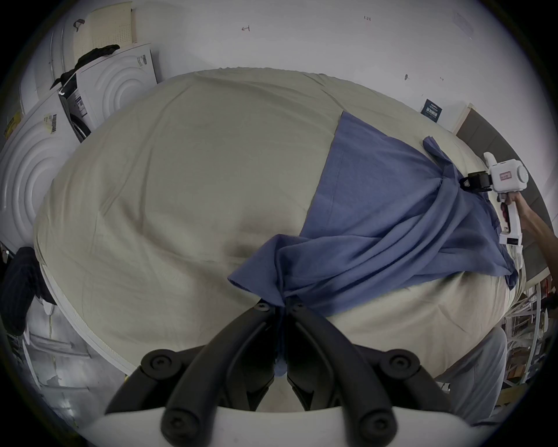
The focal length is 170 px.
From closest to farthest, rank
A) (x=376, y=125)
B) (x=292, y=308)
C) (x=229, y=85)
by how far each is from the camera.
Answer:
(x=292, y=308)
(x=376, y=125)
(x=229, y=85)

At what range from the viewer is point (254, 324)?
7.0cm

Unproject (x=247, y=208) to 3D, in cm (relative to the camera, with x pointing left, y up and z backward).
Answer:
(3.0, 1.5, -15.2)

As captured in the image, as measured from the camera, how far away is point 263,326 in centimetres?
7.1

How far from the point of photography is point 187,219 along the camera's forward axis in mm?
141

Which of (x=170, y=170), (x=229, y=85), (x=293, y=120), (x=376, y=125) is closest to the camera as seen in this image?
(x=170, y=170)

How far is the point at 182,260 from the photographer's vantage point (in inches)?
4.84

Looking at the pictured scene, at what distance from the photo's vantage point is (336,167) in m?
0.192

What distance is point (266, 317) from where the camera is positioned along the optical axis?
0.076 m

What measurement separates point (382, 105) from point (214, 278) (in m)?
0.697

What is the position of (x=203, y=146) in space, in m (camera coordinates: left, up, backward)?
(0.104, 0.107, -0.196)

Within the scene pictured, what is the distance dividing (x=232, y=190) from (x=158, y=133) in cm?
22.0

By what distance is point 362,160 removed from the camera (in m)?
0.209

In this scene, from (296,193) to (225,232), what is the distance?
80 mm

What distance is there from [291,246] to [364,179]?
0.456ft

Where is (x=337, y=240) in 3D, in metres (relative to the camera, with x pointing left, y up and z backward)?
(-0.051, -0.014, -0.139)

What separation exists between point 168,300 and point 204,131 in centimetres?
23.5

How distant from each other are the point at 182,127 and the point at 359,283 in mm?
338

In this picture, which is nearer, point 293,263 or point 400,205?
point 293,263

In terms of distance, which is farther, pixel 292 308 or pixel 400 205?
pixel 400 205

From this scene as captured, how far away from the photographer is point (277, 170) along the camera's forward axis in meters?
0.178

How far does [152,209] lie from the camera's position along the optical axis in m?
0.144

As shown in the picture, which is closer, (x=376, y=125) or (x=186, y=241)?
(x=186, y=241)
